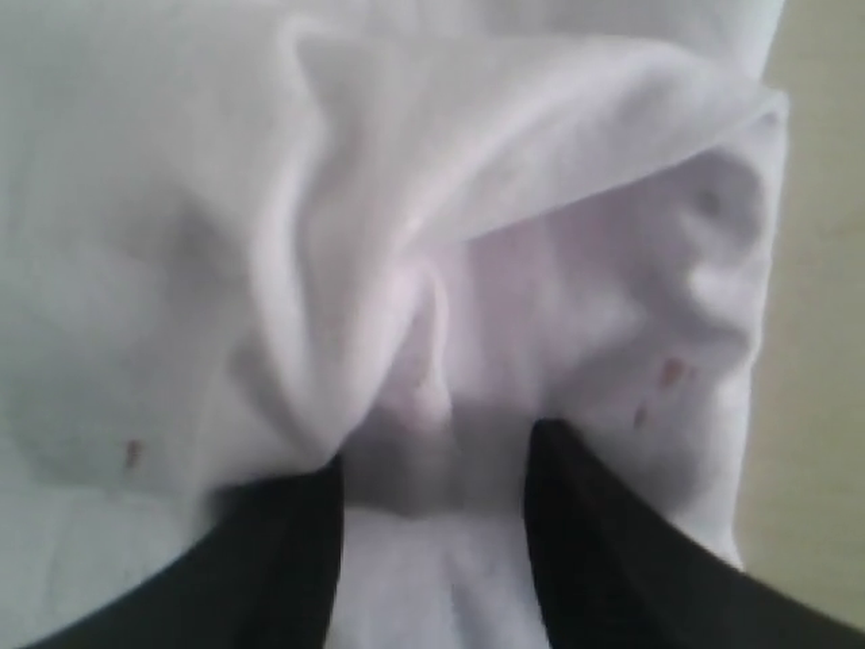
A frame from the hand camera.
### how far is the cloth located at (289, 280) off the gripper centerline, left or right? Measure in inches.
left 0.9

